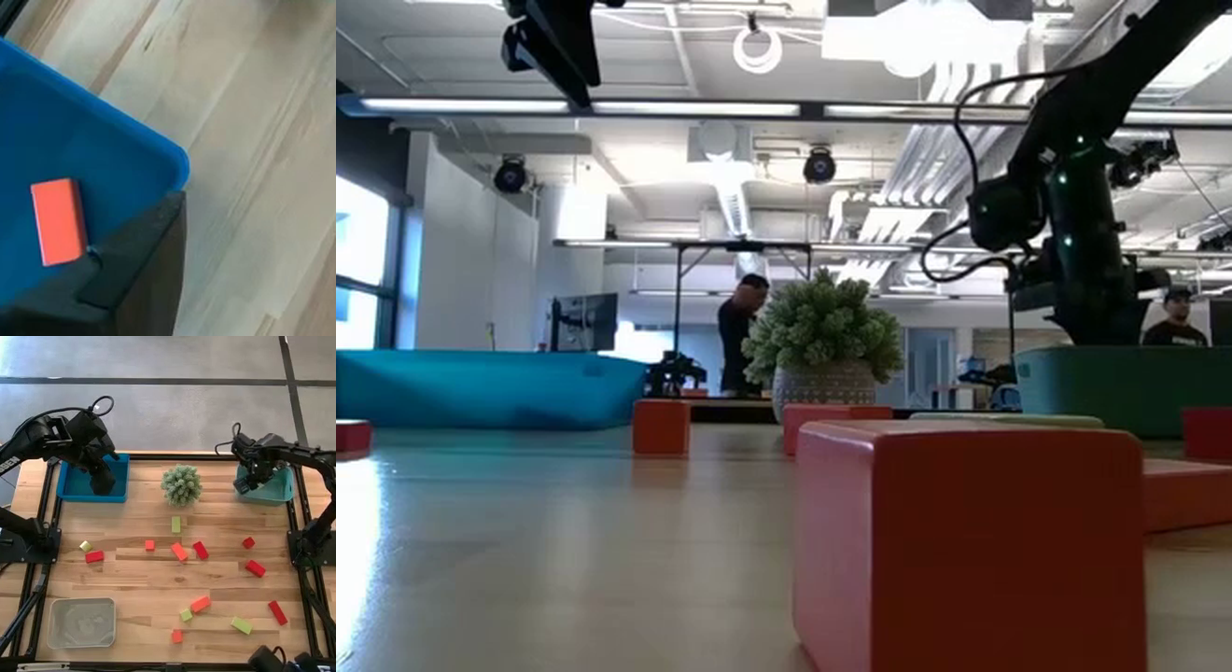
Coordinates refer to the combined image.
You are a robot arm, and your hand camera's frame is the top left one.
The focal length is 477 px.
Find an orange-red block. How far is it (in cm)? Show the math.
Position in the image: (57, 219)
Edge pixels: (37, 225), (84, 217)
Size in pixels = √((84 - 37)² + (225 - 217)²) = 48 px
Real size ≈ 3.5 cm
Depth = focal length × real size / size in pixels = 477 × 3.5 / 48 = 34.8 cm
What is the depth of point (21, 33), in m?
0.40
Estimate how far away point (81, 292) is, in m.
0.06
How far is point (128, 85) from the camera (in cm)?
40.2
